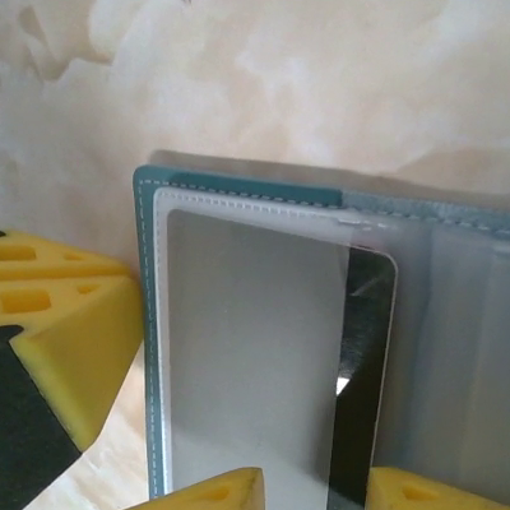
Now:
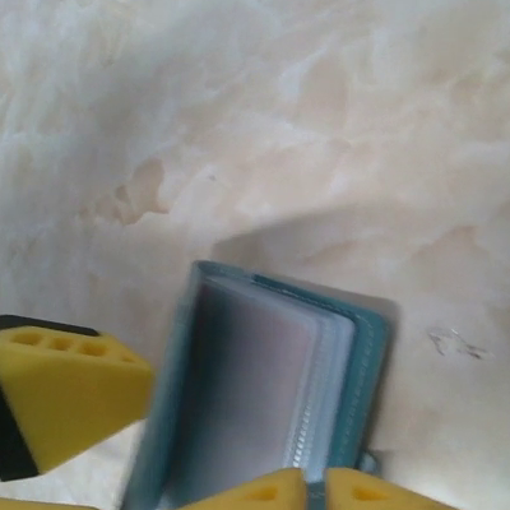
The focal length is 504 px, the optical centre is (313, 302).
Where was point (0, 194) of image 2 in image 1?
out of view
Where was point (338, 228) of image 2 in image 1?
[459, 122]
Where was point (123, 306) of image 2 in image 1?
[61, 214]
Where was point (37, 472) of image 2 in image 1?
moved
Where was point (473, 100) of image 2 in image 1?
out of view
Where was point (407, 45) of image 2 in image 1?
out of view
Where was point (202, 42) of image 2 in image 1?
out of view
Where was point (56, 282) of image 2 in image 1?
out of view
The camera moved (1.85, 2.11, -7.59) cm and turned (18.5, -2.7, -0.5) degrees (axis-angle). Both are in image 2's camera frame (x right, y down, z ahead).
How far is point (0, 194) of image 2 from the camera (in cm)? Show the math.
In image 1: out of view, so can't triangulate
Depth ≈ 33.6 cm
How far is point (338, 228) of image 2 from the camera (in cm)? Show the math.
In image 1: (459, 122)
Lens distortion: small
With the camera's turn undone = (459, 122) rotated by (-18.5, 2.7, 0.5) degrees = (477, 292)
Shift in x = 477 − 338 = 139 px
Pixels from centre = 477 − 313 = 164 px
Depth = (focal length × move right − pixels from centre × move ahead) / shift = (504 × 1.85 − 164 × (-7.59)) / 139 = (932.4 − (-1244.76)) / 139 = 2177.16 / 139 = 15.7 cm
